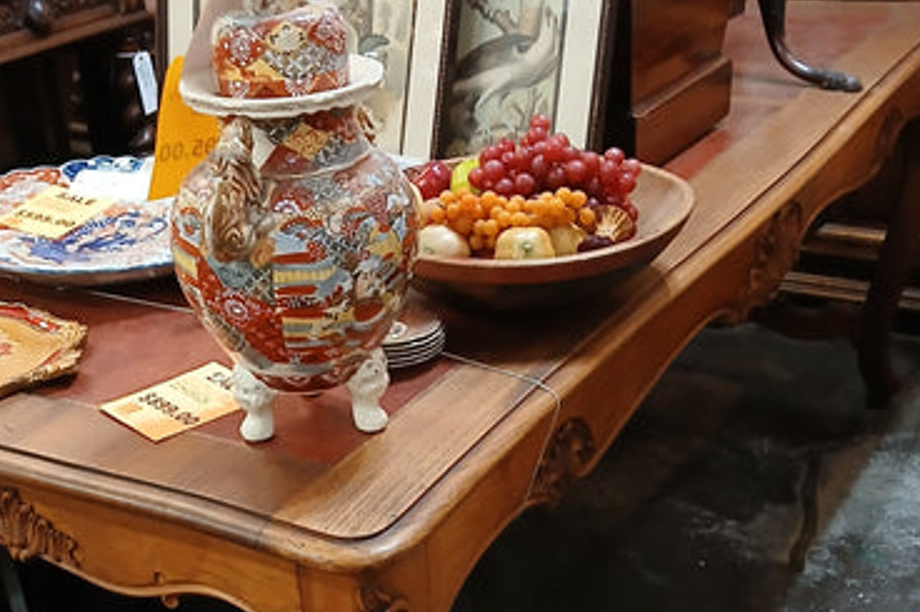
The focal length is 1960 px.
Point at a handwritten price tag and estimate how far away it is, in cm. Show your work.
Location: (178, 136)
Opposite edges: (173, 193), (183, 58)
Size in the image = sqrt((183 - 173)^2 + (193 - 58)^2) = 135 px
Actual size: about 14.5 cm
Distance = focal length * actual size / size in the image = 1960 * 14.5 / 135 = 210.5 cm
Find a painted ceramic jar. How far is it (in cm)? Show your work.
Location: (298, 258)
Opposite edges: (271, 435), (286, 118)
Size in the image = sqrt((286 - 271)^2 + (435 - 118)^2) = 317 px
Actual size: about 28.3 cm
Distance = focal length * actual size / size in the image = 1960 * 28.3 / 317 = 175.0 cm
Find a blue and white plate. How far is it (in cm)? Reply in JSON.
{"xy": [68, 253], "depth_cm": 216.9}
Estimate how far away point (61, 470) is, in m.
1.854
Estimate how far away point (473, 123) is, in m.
2.237
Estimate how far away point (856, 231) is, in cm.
348.7
